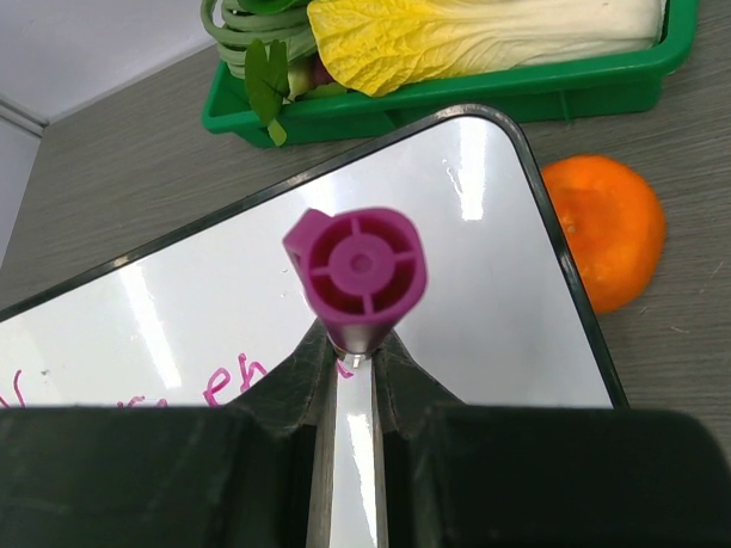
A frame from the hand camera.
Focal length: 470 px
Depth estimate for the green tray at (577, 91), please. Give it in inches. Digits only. 10.8
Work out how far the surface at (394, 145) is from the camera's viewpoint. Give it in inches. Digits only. 7.6
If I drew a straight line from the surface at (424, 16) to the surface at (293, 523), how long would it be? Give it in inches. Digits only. 11.6
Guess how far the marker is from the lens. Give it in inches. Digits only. 2.4
